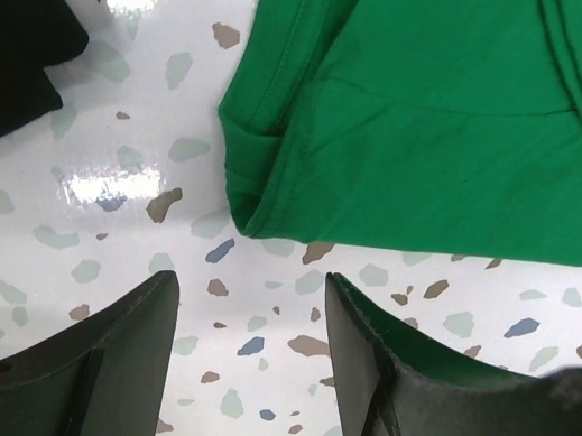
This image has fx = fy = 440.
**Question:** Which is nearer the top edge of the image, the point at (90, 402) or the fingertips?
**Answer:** the fingertips

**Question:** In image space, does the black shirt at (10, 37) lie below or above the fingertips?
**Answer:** above

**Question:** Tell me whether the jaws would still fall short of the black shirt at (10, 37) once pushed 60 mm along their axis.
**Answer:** no

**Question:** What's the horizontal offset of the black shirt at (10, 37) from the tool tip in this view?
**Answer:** left: 69 mm

